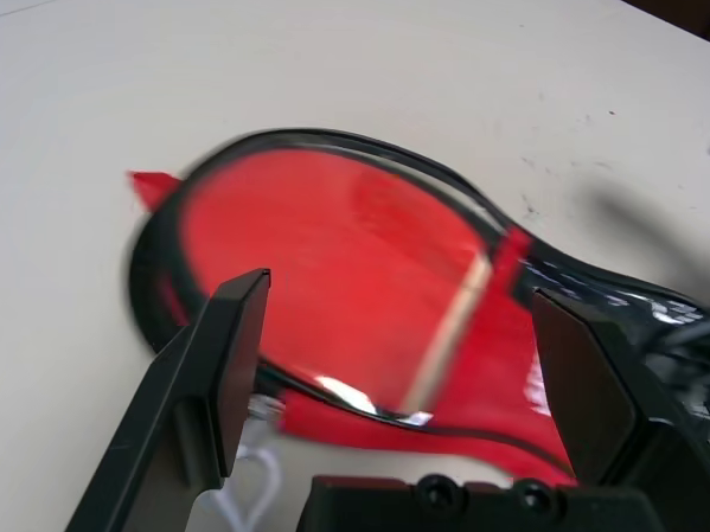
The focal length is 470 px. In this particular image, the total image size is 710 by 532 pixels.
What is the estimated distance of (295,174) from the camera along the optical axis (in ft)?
0.81

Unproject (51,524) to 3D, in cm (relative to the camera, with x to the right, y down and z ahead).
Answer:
(-9.5, 8.1, 14.6)

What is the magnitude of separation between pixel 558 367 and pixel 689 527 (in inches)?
1.58

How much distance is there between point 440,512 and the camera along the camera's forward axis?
0.06 m

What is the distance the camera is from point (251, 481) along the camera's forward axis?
17.1cm

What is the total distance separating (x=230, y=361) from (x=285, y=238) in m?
0.14

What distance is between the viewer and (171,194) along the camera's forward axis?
230mm

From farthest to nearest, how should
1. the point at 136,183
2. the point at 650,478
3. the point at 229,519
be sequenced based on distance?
the point at 136,183 → the point at 229,519 → the point at 650,478

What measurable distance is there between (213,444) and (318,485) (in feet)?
0.10

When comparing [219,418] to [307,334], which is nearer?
[219,418]

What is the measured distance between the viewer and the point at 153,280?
202mm

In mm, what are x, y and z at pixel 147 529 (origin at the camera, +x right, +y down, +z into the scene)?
(-29, 37, 66)

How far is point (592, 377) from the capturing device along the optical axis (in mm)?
92

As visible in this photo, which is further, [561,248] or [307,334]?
[561,248]

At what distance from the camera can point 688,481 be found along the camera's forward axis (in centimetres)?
7.1

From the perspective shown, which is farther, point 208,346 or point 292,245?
point 292,245

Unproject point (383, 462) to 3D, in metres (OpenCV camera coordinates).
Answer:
(0.011, 0.077, 0.182)

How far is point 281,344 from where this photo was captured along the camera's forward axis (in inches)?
7.52

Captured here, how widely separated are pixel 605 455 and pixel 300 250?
0.16 metres

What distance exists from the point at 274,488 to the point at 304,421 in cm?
2.6

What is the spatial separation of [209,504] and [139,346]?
0.216ft

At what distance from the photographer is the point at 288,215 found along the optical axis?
9.06 inches

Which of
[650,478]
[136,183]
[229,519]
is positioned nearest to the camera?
[650,478]
